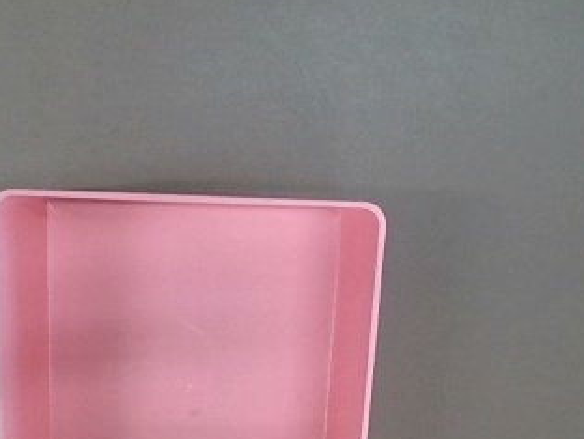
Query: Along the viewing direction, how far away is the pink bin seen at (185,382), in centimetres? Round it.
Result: Looking through the camera, the pink bin seen at (185,382) is about 55 cm away.
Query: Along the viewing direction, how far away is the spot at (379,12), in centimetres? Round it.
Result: Looking through the camera, the spot at (379,12) is about 53 cm away.
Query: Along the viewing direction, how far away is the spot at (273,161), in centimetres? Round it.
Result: Looking through the camera, the spot at (273,161) is about 54 cm away.
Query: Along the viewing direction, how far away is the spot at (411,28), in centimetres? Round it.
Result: Looking through the camera, the spot at (411,28) is about 53 cm away.
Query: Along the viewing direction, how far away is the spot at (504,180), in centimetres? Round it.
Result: Looking through the camera, the spot at (504,180) is about 55 cm away.
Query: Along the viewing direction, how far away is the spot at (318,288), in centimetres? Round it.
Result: Looking through the camera, the spot at (318,288) is about 55 cm away.
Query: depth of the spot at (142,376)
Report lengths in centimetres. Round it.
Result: The spot at (142,376) lies at roughly 55 cm from the camera.
